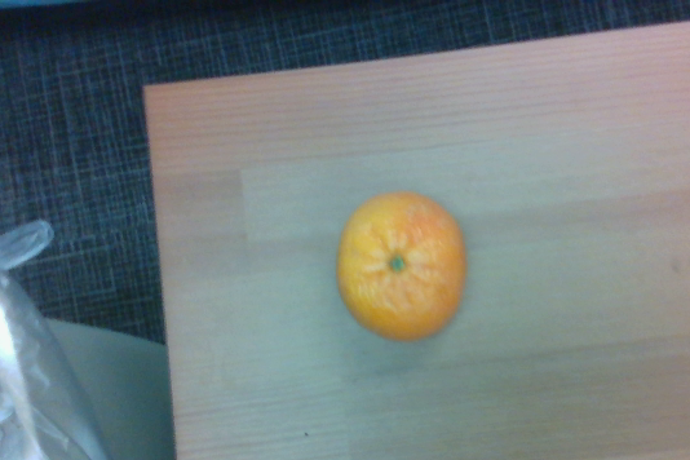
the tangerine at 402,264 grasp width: 4.6 cm
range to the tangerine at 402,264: 27.3 cm
